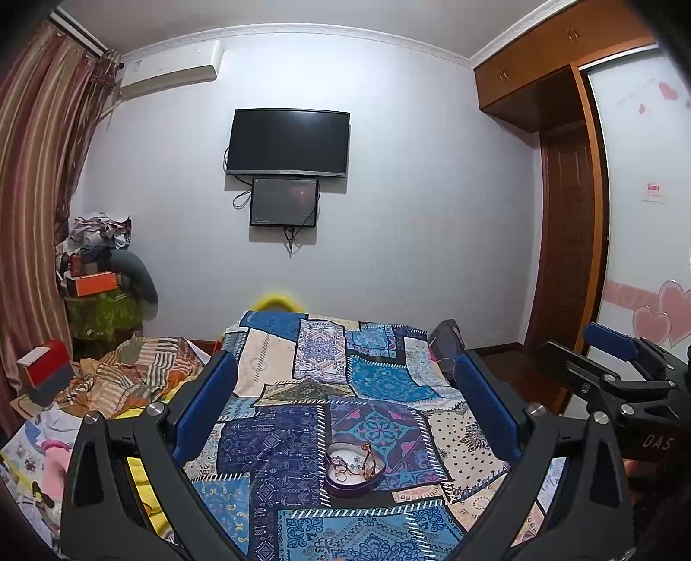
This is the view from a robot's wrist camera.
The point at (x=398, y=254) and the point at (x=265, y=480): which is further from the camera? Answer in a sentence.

Comparing the point at (x=398, y=254) with the point at (x=265, y=480), the object at greater depth is the point at (x=398, y=254).

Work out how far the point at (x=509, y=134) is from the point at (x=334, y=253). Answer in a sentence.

The distance separating the point at (x=509, y=134) and the point at (x=334, y=253) is roughly 1.87 metres.

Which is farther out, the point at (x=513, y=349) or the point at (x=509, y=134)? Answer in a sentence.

In terms of distance to the camera, between the point at (x=513, y=349) and the point at (x=509, y=134) the larger belongs to the point at (x=513, y=349).

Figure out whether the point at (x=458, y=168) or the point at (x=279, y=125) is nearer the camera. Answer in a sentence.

Between the point at (x=279, y=125) and the point at (x=458, y=168), the one more in the foreground is the point at (x=279, y=125).

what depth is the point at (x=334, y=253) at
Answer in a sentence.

The photo places the point at (x=334, y=253) at a depth of 1.68 metres.

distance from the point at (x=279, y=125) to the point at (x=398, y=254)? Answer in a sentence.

Taking depth into account, the point at (x=279, y=125) and the point at (x=398, y=254) are 1.15 metres apart.

